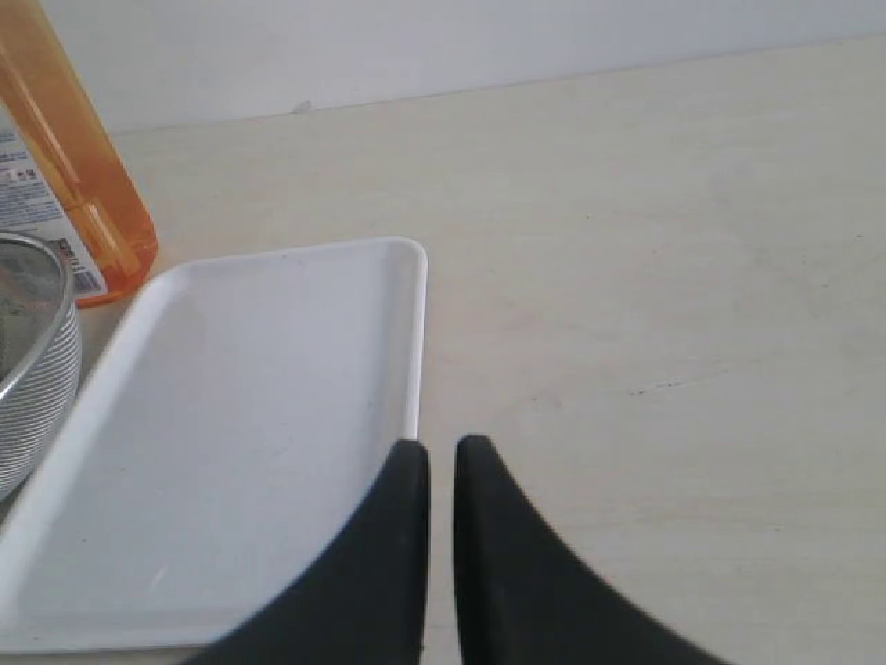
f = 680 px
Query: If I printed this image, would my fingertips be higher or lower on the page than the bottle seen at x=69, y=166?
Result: lower
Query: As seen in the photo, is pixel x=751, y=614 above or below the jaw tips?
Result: below
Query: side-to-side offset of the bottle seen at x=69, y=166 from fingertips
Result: 22.2 centimeters to the left
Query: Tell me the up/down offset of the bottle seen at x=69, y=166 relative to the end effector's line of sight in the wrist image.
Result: 0.4 centimeters up
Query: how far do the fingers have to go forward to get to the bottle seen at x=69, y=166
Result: 32.5 centimeters
